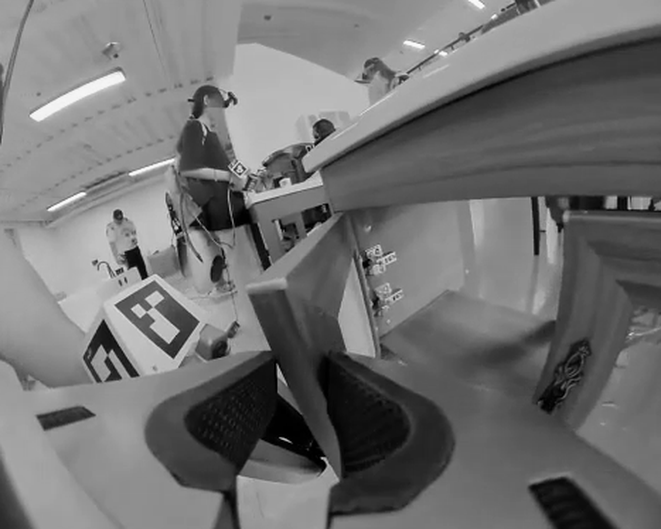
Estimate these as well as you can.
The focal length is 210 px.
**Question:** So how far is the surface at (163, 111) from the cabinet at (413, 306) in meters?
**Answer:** 4.314 m

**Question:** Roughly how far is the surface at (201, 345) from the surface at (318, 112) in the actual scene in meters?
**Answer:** 4.375 m

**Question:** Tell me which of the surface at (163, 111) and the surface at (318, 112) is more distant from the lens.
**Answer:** the surface at (318, 112)

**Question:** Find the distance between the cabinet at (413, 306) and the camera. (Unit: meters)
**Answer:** 0.449 m

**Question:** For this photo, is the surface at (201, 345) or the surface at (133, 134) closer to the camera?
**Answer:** the surface at (201, 345)

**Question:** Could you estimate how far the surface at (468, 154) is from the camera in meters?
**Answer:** 0.136 m

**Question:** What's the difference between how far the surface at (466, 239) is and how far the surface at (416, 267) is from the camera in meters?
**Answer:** 0.079 m

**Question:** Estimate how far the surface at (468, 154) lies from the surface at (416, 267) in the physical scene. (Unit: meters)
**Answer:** 0.320 m

